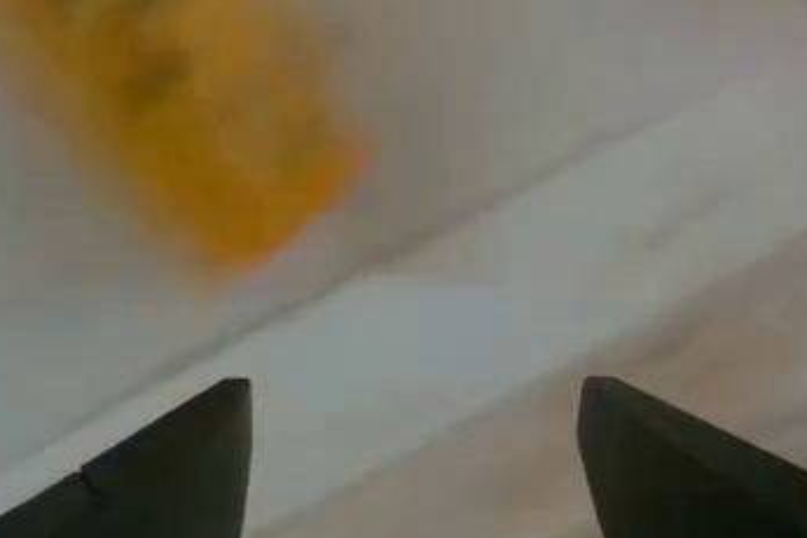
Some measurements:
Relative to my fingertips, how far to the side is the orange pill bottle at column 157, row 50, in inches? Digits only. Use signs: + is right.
-1.9
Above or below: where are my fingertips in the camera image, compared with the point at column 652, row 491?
above
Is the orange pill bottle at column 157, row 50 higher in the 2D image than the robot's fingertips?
yes
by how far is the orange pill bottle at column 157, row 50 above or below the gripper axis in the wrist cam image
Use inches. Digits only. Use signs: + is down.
-1.8
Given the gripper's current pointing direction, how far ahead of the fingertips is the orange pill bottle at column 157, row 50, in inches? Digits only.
2.2
